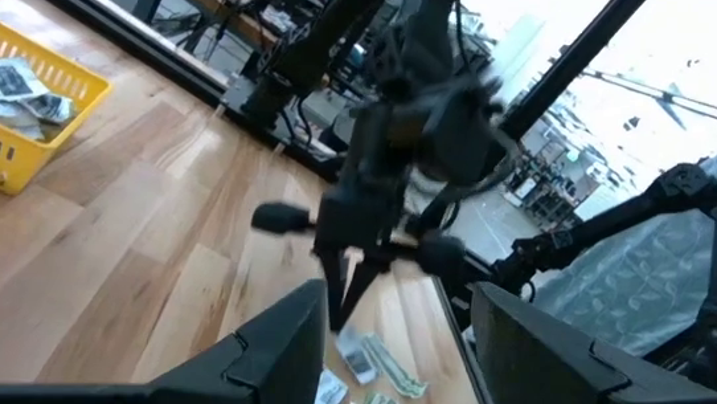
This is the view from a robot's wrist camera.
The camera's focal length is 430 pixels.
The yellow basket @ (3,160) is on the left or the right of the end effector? Confirmed: left.
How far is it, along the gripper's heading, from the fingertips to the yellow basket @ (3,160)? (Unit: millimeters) Roughly 188 millimeters.
